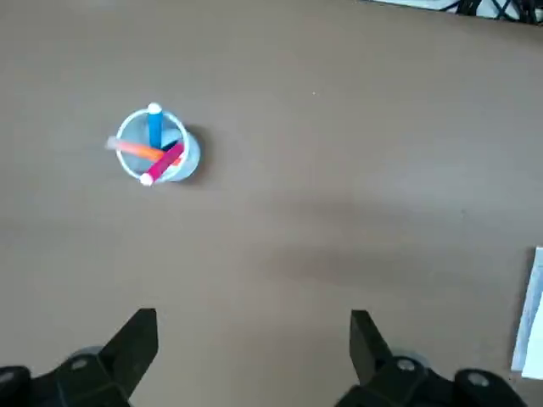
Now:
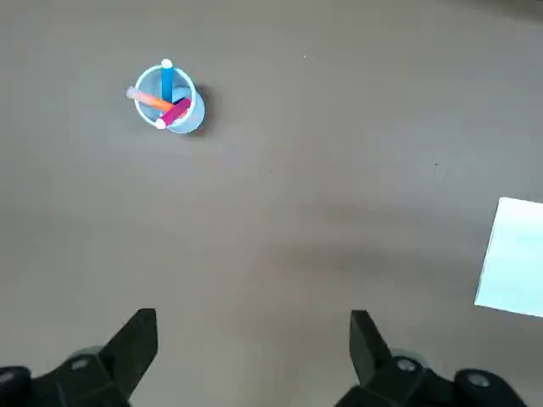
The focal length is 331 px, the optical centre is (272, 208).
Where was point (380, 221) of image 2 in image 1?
[401, 277]
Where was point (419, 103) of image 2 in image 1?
[442, 144]
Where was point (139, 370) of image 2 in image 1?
on the gripper
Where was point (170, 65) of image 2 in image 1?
[158, 110]
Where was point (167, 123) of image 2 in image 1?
[155, 177]
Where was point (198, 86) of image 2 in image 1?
[192, 128]
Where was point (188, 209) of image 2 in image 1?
[181, 266]
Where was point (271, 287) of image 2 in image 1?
[278, 353]
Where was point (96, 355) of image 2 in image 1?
on the gripper
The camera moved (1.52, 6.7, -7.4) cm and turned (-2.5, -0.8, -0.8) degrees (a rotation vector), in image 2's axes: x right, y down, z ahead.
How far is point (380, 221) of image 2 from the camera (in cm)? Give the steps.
In image 1: (401, 277)
Lens distortion: small
Corrected for the turn = (401, 277) rotated by (2.5, 0.8, 0.8) degrees = (404, 264)
Parallax in y = 264 - 221 = 43 px
Pixels from centre = 264 - 208 = 56 px
Depth = (focal length * move down - pixels from centre * move ahead) / parallax = (331 * 6.7 - 56 * (-7.4)) / 43 = (2217.7 - (-414.4)) / 43 = 2632.1 / 43 = 61.2 cm
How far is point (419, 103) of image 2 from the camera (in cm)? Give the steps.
In image 1: (442, 144)
Lens distortion: small
Corrected for the turn = (442, 144) rotated by (2.5, 0.8, 0.8) degrees = (451, 131)
Parallax in x = 451 - 419 = 32 px
Pixels from centre = 451 - 272 = 179 px
Depth = (focal length * move right - pixels from centre * move ahead) / parallax = (331 * 1.52 - 179 * (-7.4)) / 32 = (503.12 - (-1324.6)) / 32 = 1827.72 / 32 = 57.1 cm
